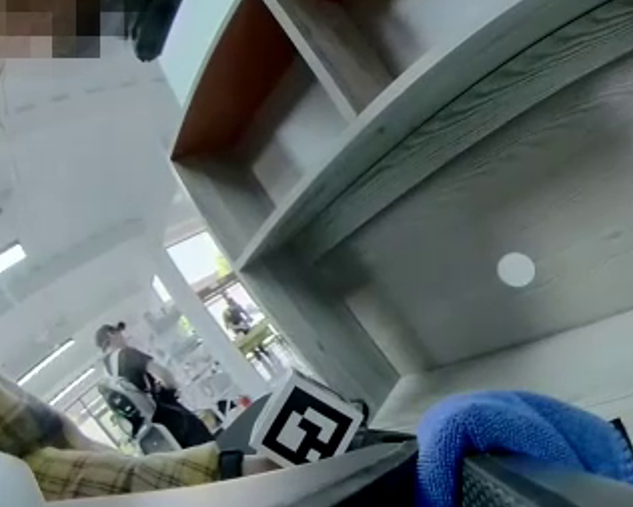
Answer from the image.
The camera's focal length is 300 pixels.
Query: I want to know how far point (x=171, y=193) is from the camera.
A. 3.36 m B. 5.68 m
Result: A. 3.36 m
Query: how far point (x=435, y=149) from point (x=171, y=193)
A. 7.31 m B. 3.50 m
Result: B. 3.50 m
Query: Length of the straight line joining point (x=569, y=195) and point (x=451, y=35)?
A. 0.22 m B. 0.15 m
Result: A. 0.22 m
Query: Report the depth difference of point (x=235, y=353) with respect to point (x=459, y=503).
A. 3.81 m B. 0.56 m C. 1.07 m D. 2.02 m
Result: A. 3.81 m
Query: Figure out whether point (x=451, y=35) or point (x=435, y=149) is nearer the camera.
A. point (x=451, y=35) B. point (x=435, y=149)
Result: A. point (x=451, y=35)
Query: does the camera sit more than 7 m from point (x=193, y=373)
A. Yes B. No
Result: B. No
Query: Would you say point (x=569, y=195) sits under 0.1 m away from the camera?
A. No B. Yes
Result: A. No
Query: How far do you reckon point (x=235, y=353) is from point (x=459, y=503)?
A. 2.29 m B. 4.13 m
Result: B. 4.13 m
